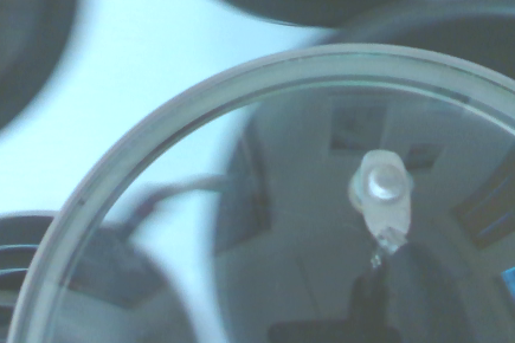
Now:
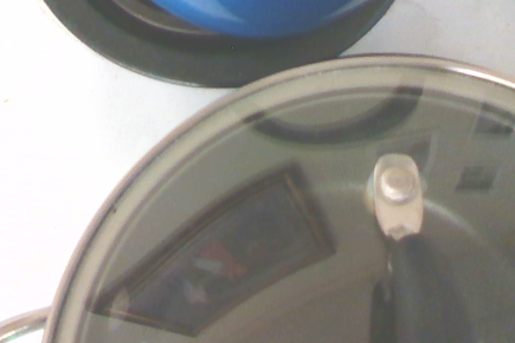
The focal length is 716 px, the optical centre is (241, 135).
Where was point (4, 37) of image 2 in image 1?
out of view
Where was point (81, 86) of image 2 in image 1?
[201, 25]
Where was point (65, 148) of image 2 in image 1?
[191, 75]
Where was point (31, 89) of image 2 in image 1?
[162, 27]
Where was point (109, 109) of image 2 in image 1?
[225, 43]
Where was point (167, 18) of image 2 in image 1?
out of view
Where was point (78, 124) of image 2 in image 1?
[200, 56]
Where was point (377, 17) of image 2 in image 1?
out of view
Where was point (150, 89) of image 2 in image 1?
[258, 27]
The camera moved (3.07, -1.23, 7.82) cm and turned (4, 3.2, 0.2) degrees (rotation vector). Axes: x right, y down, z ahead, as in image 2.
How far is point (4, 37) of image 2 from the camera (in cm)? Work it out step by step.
Match in image 1: out of view, so can't triangulate
Depth ≈ 35.8 cm
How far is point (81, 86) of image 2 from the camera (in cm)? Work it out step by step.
Match in image 1: (201, 25)
Lens distortion: small
With the camera's turn undone = (201, 25) rotated by (-4, -3.2, -0.2) degrees = (161, 76)
Disparity in x = 161 - 81 = 80 px
Pixels from centre = 161 - 241 = -80 px
Depth = (focal length · move right - pixels from centre · move ahead) / disparity = (716 · 3.07 - (-80) · 7.82) / 80 = (2198.12 - (-625.6)) / 80 = 2823.72 / 80 = 35.3 cm
